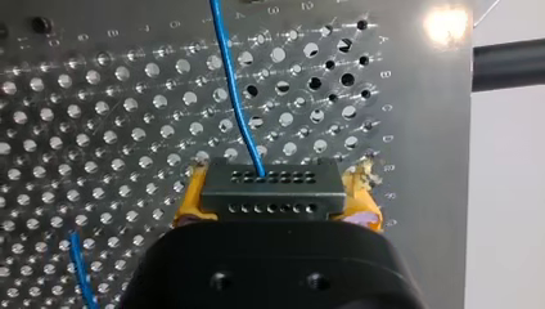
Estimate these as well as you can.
estimated 3D distance, the spot at pixel [328, 200] to the spot at pixel [527, 35] (cm): 21.9
farther item, the spot at pixel [527, 35] vs the spot at pixel [328, 200]: spot at pixel [527, 35]
depth at the spot at pixel [49, 179] (cm): 27.7
the spot at pixel [97, 112] distance from viewpoint (cm): 25.5
further back: the spot at pixel [44, 175] or the spot at pixel [330, 187]: spot at pixel [44, 175]
